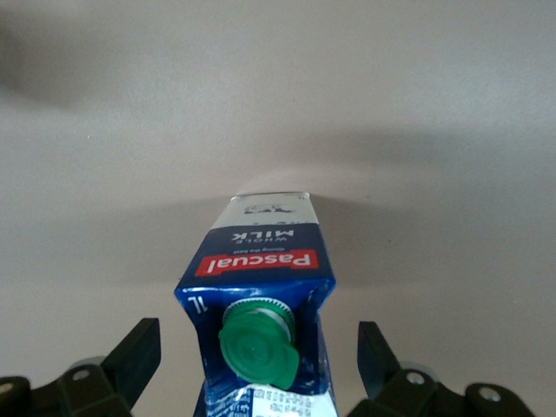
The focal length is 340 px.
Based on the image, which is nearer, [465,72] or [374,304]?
[465,72]

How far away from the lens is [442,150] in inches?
12.47

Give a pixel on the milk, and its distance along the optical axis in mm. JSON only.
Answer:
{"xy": [261, 287], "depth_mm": 143}

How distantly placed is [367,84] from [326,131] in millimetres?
55

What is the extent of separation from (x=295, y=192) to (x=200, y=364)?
0.737ft

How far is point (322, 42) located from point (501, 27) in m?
0.155

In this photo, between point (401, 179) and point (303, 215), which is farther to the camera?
point (401, 179)

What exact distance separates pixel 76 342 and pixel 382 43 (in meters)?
0.439

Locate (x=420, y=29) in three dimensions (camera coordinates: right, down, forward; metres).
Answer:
(0.122, -0.159, 0.290)

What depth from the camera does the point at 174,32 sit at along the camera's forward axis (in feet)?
0.955

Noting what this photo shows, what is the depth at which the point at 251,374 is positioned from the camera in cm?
13.7

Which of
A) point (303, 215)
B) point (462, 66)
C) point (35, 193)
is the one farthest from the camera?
point (35, 193)

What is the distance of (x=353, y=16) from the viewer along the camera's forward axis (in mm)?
288

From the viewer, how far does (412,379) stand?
0.105 metres

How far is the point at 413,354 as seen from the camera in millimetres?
374

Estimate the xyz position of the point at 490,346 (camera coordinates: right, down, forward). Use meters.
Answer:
(0.233, 0.149, 0.371)

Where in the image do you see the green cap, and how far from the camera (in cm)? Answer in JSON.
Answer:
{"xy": [257, 347], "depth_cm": 13.4}

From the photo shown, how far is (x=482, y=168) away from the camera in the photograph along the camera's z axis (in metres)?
0.321

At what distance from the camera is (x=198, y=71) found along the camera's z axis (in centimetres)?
29.9
